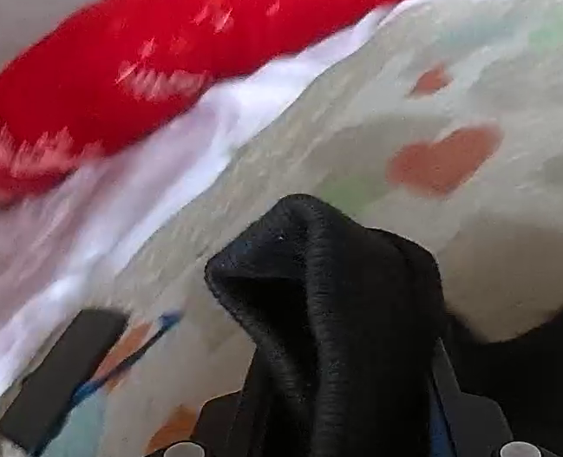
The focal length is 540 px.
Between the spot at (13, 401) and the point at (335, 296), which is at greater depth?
The spot at (13, 401).
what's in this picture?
A close, slightly blurry view of a folded piece of black fabric held up over a patterned cloth, with red fabric behind it.
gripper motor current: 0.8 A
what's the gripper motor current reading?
0.8 A
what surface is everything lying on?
A pale beige cloth with a print that includes orange hearts.
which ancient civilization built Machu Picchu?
The Inca
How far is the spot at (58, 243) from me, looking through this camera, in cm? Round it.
77 cm.
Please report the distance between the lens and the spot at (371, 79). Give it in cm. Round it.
58 cm.
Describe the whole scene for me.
A bunched black fabric item with a stitched edge fills the lower middle, right by the gripper. Behind it is a pale cloth printed with orange hearts and other soft-coloured shapes, with white and red fabric at the upper left. A dark, flat rectangular object and a thin blue strip lie at the lower left.
